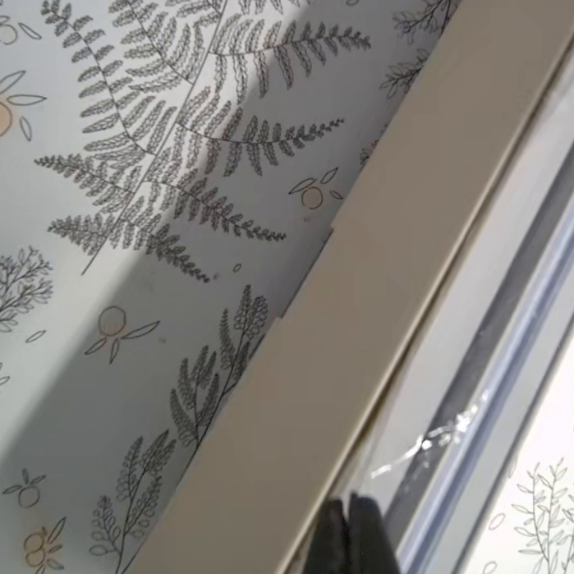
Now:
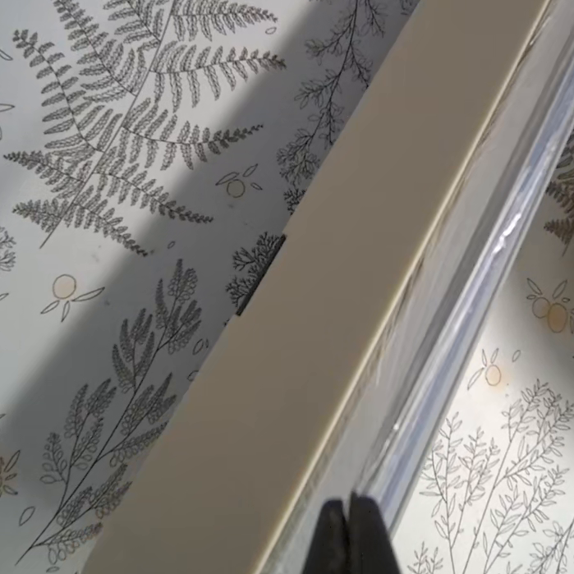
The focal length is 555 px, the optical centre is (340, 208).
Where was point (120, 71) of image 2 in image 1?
[173, 52]
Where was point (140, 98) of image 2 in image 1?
[198, 86]
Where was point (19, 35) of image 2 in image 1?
[49, 7]
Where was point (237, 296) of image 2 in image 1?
hidden
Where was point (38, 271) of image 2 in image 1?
[80, 303]
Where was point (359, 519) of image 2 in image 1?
on the gripper
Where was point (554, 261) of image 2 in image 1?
out of view
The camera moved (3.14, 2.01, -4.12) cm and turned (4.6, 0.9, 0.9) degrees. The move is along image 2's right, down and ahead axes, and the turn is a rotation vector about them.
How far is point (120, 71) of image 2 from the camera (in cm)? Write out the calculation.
In image 1: (173, 52)
Lens distortion: small, but non-square pixels can throw off triangulation
Depth by eye ≈ 22.5 cm
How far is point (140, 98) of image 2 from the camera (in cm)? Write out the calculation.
In image 1: (198, 86)
Lens distortion: small, but non-square pixels can throw off triangulation
Depth by eye ≈ 22.6 cm
